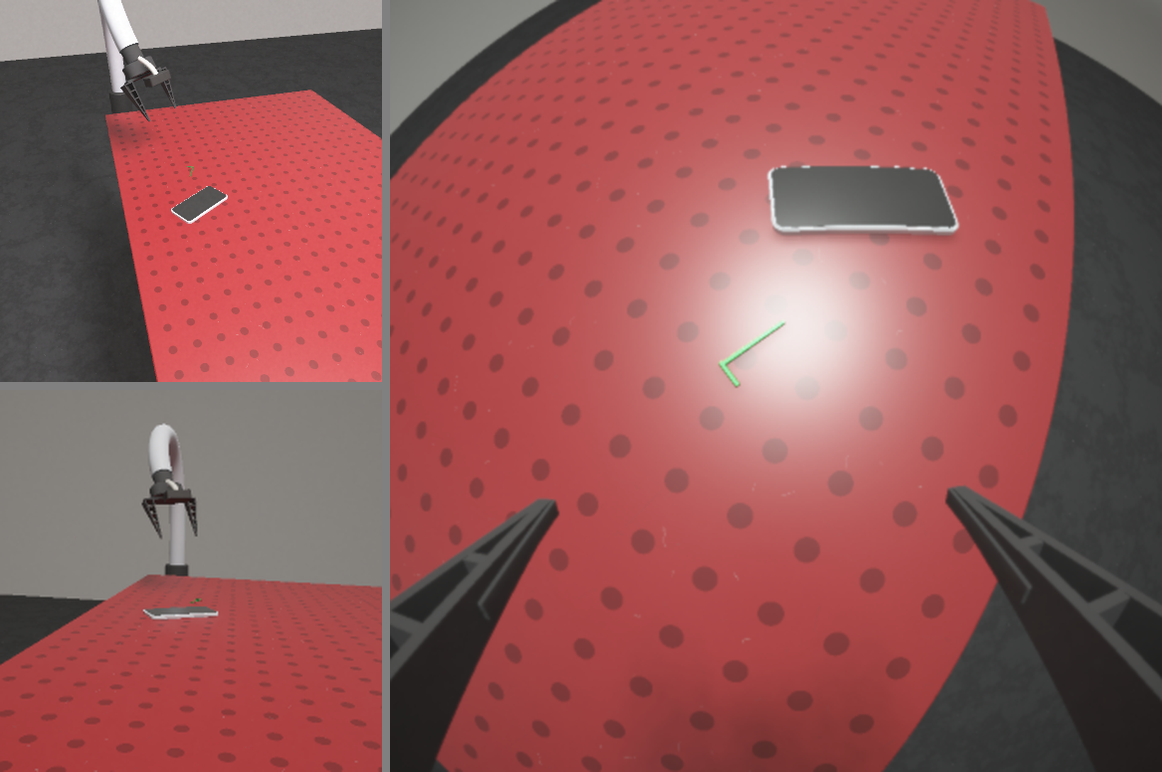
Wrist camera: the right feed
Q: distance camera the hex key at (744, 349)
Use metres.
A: 0.251 m
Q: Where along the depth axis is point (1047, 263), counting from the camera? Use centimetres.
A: 27.5 cm
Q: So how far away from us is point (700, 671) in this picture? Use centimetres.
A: 19.5 cm
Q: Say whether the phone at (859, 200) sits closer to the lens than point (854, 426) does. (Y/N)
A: N
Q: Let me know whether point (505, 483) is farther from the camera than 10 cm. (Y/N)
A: Y
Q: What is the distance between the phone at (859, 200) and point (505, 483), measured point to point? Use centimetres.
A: 32.8 cm
